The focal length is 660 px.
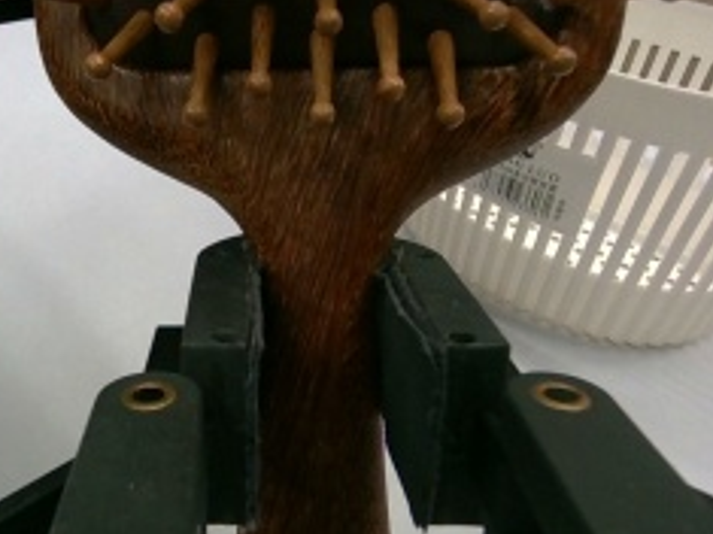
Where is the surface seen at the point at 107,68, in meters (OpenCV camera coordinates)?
(-0.030, -0.024, 0.077)

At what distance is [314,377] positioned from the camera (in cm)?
8.4

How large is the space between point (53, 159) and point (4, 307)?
0.372 ft

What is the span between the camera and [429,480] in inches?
3.03

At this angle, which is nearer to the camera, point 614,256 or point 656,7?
point 614,256

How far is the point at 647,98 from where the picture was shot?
8.01 inches

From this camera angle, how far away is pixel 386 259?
0.091m

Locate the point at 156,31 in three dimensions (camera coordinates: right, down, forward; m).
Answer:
(-0.025, -0.030, 0.079)

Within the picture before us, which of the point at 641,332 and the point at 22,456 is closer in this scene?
the point at 22,456

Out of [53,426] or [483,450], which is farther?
[53,426]

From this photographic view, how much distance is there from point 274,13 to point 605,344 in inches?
8.69

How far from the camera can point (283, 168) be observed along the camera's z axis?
8.2 centimetres

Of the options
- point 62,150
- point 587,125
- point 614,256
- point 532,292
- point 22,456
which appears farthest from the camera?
point 62,150

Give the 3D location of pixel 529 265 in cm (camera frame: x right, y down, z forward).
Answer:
(6.2, -0.1, 25.2)

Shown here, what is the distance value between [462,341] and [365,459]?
2.3cm

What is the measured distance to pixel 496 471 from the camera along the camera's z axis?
0.074 metres

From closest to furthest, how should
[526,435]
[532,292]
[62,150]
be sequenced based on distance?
[526,435], [532,292], [62,150]

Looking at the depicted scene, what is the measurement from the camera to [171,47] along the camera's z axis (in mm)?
80

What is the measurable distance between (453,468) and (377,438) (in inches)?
0.58

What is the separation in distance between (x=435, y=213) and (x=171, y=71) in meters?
0.202

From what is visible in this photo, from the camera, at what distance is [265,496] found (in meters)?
0.085

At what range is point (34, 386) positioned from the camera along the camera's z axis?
8.01 inches

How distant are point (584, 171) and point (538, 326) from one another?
0.228 feet
